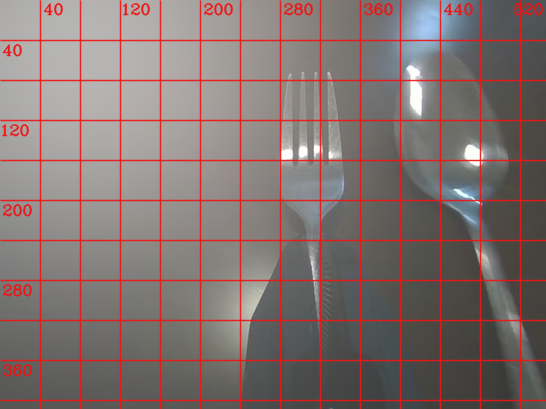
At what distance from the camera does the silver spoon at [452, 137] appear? Approx. 4.6 in
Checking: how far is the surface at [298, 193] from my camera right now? Approx. 4.3 in
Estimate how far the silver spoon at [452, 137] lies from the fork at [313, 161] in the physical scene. Approx. 1.9 in
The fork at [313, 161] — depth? Approx. 4.5 in
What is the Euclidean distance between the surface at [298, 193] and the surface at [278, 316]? Approx. 1.8 in
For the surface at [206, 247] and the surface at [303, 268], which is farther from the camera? The surface at [206, 247]
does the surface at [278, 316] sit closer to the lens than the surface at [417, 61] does Yes
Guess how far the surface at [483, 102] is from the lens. Approx. 4.8 in
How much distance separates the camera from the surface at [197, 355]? Approx. 3.9 in
